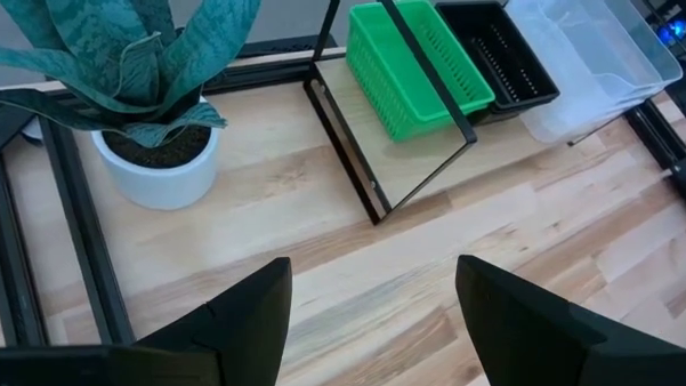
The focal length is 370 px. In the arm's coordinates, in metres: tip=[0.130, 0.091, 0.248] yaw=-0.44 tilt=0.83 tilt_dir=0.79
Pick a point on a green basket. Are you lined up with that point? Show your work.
Green basket: pixel (388, 73)
Spot straight below the gripper: (254, 341)
Offset right in the image: about 0.096 m
Offset up in the image: about 0.247 m
Image right, in the arm's axes = (cos(yaw), sin(yaw)) = (cos(-0.44), sin(-0.44)) = (0.905, -0.426)
Image up, in the arm's axes = (-sin(yaw), cos(yaw)) = (0.426, 0.905)
Move = offset right * image right + offset up * image up = 0.096 * (0.905, -0.426) + 0.247 * (0.426, 0.905) = (0.192, 0.183) m
Target = tip + move = (0.130, 0.091) + (0.192, 0.183) = (0.322, 0.274) m
Length of the move = sqrt(0.192^2 + 0.183^2) = 0.265 m
Lined up (within 0.02 m)? 0.265 >= 0.02, so no
